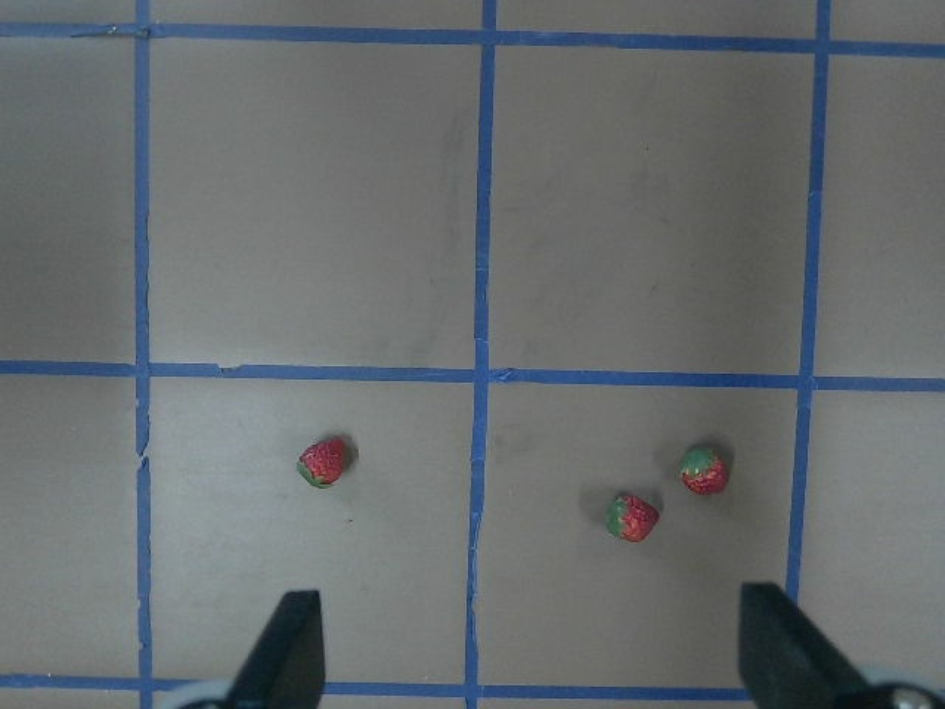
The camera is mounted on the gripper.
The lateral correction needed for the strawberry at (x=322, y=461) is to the left.
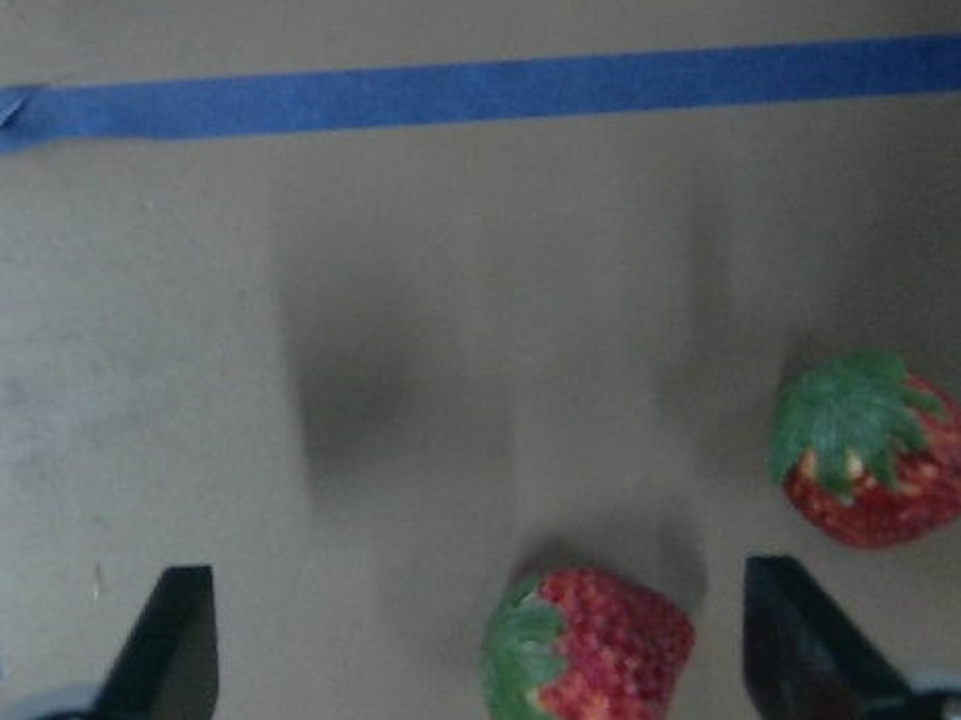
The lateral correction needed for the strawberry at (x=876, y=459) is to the right.
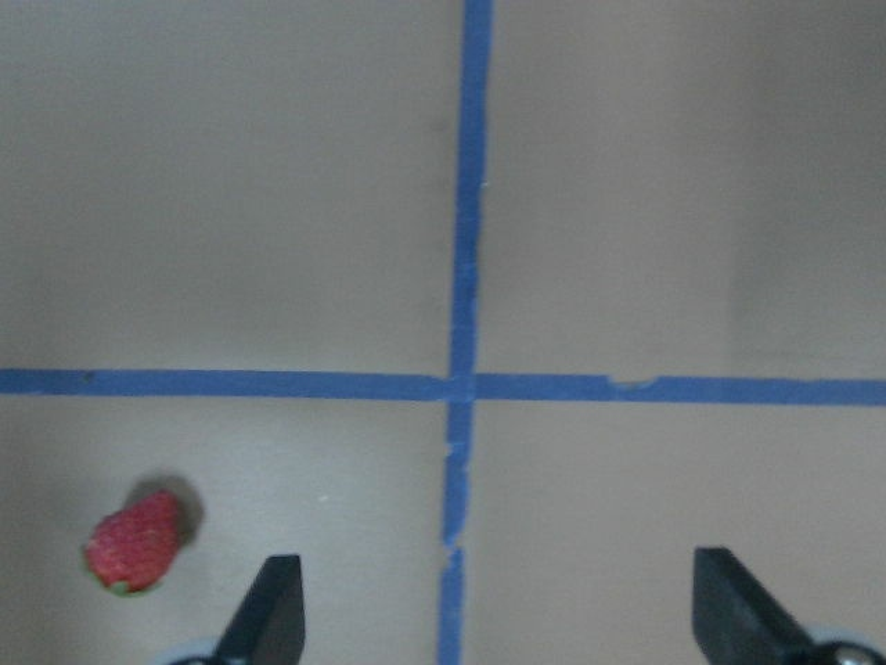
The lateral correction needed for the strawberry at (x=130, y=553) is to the left.
